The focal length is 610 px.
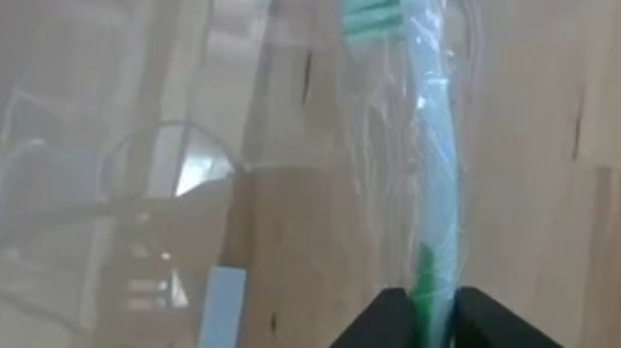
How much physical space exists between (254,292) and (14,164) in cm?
7.0

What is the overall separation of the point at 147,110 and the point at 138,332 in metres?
0.06

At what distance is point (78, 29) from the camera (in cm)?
16.8

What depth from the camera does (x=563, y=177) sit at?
0.17 metres

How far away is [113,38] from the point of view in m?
0.17

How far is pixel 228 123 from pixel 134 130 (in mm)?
24

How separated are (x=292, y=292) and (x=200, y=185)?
3.8 centimetres

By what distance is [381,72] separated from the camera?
169 millimetres

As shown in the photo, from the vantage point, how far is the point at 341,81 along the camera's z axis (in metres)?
0.17

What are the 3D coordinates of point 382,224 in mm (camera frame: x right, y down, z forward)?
(20, 14, 168)

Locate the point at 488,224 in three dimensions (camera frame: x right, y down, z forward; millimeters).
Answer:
(52, 15, 171)

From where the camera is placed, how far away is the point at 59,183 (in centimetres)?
16.6

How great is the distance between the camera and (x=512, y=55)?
0.17m

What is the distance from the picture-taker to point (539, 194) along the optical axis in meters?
0.17

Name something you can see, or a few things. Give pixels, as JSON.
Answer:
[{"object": "green-bristled toothbrush", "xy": [435, 164]}, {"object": "wrapped green brush", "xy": [407, 108]}]
